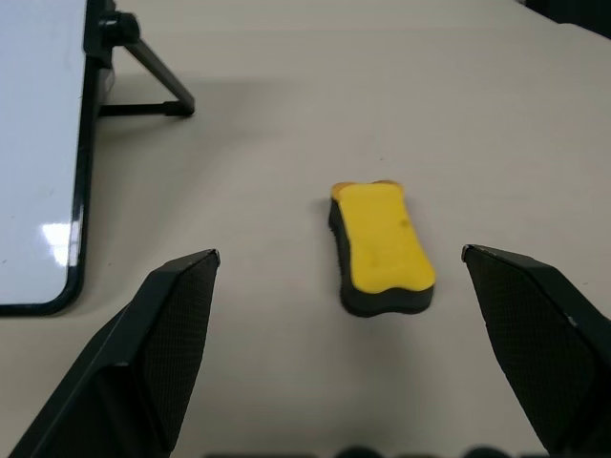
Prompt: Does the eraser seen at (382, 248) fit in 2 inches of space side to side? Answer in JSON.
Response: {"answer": true}

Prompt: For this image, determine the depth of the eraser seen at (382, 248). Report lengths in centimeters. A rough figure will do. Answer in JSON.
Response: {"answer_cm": 16}

